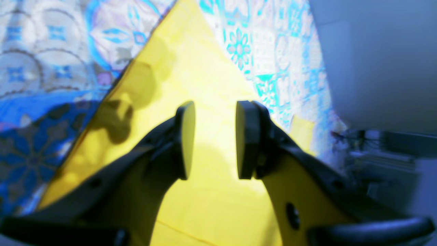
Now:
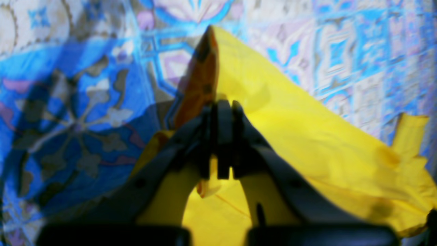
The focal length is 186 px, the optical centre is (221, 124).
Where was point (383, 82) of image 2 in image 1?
[273, 119]
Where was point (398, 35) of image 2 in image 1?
[281, 88]
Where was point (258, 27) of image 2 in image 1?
[186, 83]
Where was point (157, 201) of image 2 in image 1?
on the gripper
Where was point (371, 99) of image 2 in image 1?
hidden
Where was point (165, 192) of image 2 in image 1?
on the gripper
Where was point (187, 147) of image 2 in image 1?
on the gripper
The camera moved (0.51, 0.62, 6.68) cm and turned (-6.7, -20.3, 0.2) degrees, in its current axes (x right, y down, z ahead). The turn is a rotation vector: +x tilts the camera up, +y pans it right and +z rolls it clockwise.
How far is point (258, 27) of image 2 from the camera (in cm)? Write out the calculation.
Match in image 1: (186, 83)
Lens distortion: small
With the camera's turn undone = (186, 83) rotated by (6.7, 20.3, -0.2) degrees = (252, 59)
Disparity in y = 59 - 27 = 32 px
Pixels from centre = 59 - 124 = -65 px
Depth = (focal length × move down - pixels from centre × move ahead) / disparity = (186 × 0.62 - (-65) × 6.68) / 32 = (115.32 - (-434.2)) / 32 = 549.52 / 32 = 17.2 cm
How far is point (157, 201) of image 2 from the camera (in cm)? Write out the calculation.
Match in image 1: it moves with the camera, so can't triangulate
Estimated depth ≈ 6.1 cm
